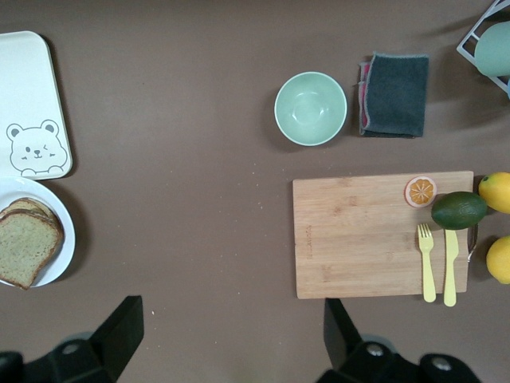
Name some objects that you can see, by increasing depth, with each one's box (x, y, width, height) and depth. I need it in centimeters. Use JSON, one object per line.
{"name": "green avocado", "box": [431, 192, 56, 38], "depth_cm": 51.0}
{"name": "dark folded cloth", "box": [359, 53, 70, 85], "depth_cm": 53.5}
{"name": "green bowl", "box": [274, 72, 73, 74], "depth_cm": 55.0}
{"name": "orange slice", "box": [405, 176, 32, 31], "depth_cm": 56.2}
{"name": "yellow fork", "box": [418, 223, 18, 79], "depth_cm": 57.1}
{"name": "yellow knife", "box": [444, 230, 15, 77], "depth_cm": 57.5}
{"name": "bread slice", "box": [0, 209, 63, 81], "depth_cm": 57.7}
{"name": "wooden cutting board", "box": [293, 171, 180, 127], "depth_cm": 58.6}
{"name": "bread slice", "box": [0, 198, 45, 20], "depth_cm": 59.3}
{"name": "white plate", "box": [0, 176, 76, 111], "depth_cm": 59.4}
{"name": "bread slice", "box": [18, 197, 43, 30], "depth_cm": 59.5}
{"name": "white bear tray", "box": [0, 31, 72, 149], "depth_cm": 59.7}

